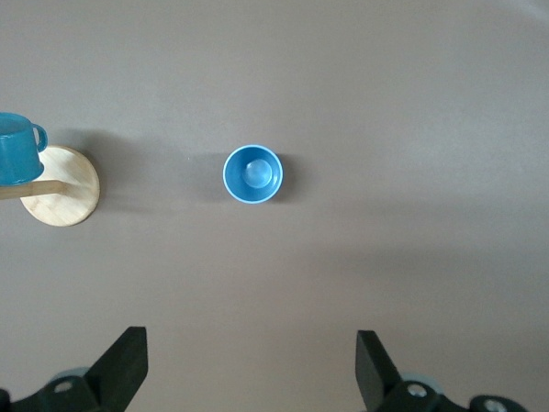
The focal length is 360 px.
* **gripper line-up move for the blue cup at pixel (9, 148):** 31 cm left; 12 cm up.
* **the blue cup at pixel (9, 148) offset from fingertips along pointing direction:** 27 cm.
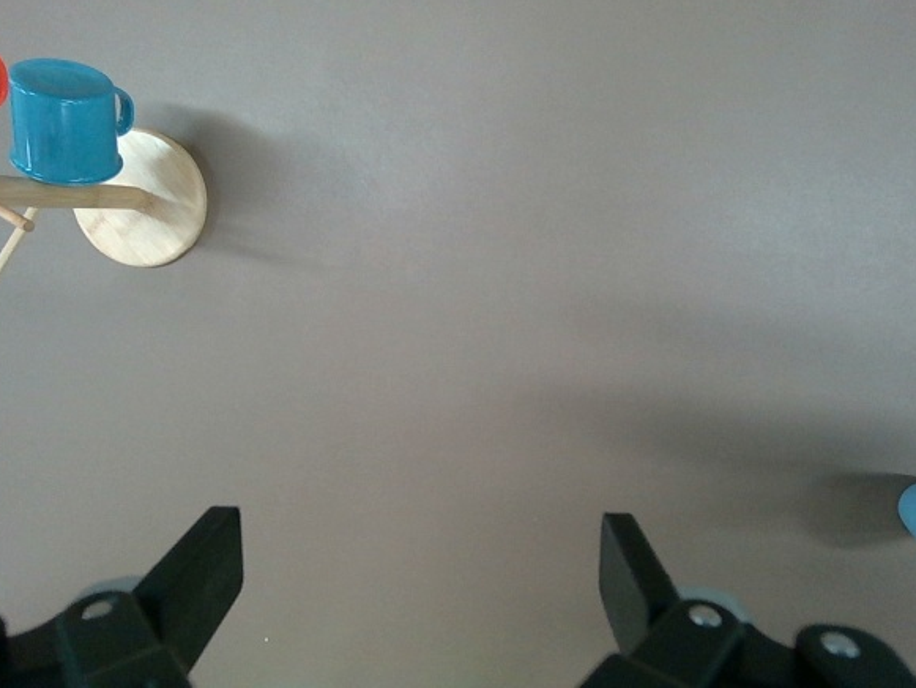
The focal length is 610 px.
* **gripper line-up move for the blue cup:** 27 cm left; 18 cm up.
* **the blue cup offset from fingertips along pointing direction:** 29 cm.
